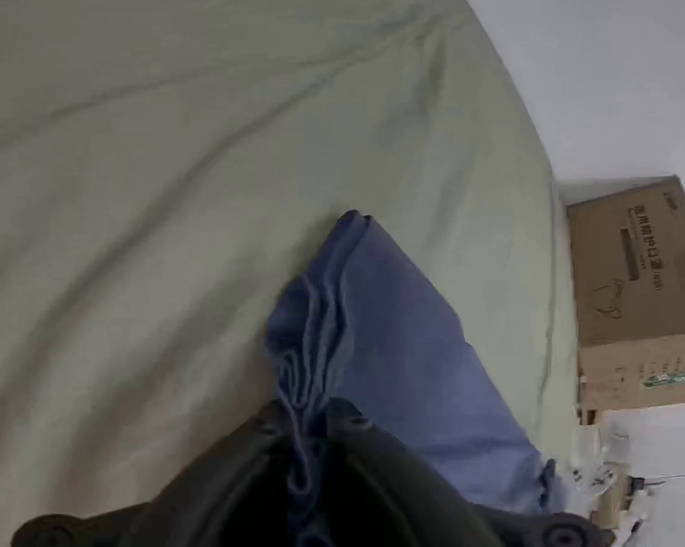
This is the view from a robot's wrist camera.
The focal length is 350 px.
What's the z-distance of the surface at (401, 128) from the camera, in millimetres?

Roughly 259 mm.

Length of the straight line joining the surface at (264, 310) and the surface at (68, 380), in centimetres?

Roughly 8.1 cm.

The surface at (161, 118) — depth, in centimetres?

Roughly 12.0 cm.

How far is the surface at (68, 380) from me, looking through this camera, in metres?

Roughly 0.083 m.

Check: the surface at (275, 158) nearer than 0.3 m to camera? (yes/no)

Yes.

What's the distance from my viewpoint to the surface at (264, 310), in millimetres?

Roughly 142 mm.

